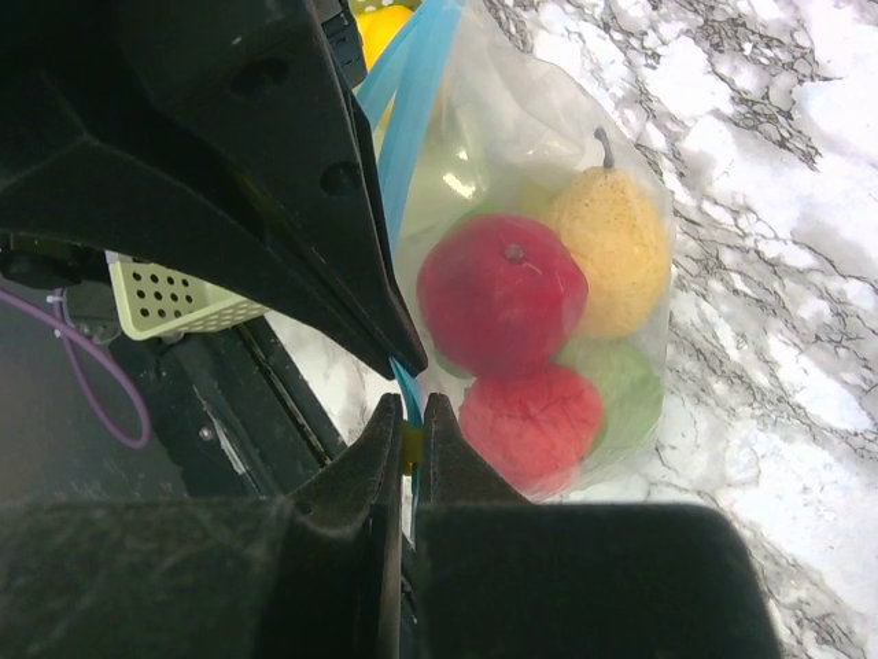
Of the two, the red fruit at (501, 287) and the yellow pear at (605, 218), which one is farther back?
yellow pear
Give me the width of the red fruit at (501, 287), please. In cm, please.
6.8
